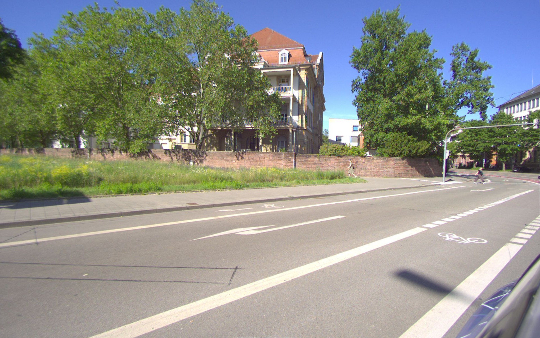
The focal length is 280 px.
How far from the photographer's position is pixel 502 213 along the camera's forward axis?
9171mm

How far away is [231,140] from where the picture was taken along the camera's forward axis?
42656 millimetres

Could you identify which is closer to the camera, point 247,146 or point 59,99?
point 59,99

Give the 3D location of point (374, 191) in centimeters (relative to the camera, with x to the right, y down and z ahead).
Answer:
(657, 147, 1691)

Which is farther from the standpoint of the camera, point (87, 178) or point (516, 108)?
point (516, 108)

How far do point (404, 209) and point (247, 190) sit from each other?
6907 mm

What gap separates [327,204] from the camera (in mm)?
10900

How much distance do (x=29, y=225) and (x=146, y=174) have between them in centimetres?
681

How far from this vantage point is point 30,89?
110 ft

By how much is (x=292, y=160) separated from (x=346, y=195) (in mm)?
16087

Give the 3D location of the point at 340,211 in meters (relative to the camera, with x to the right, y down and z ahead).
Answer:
(2.45, 1.44, 9.21)

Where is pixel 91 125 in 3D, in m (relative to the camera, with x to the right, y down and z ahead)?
(-22.24, -4.93, 35.47)

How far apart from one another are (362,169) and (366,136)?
32.7 meters

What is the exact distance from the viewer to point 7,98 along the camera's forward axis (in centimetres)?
3755

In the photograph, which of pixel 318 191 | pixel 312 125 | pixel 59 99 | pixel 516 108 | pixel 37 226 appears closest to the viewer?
pixel 37 226

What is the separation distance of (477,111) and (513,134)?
5793cm

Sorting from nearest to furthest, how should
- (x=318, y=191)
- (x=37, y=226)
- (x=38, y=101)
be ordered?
1. (x=37, y=226)
2. (x=318, y=191)
3. (x=38, y=101)

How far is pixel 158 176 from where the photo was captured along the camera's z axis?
13644 mm

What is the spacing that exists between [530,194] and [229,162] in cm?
2479

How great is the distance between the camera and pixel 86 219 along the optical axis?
24.3ft

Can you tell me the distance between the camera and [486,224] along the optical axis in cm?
732

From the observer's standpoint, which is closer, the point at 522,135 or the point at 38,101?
the point at 38,101

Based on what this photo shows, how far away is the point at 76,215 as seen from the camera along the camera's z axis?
289 inches
